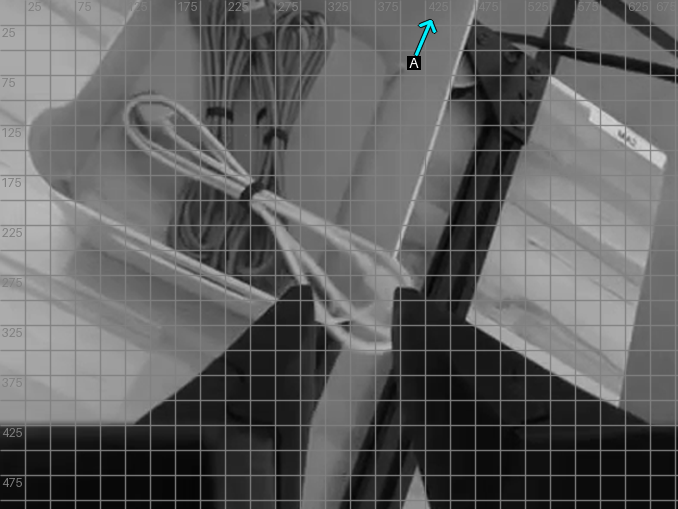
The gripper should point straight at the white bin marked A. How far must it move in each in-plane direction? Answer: It needs 5.7cm right and 4.7cm up.
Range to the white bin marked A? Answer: I'd estimate 29.1cm.
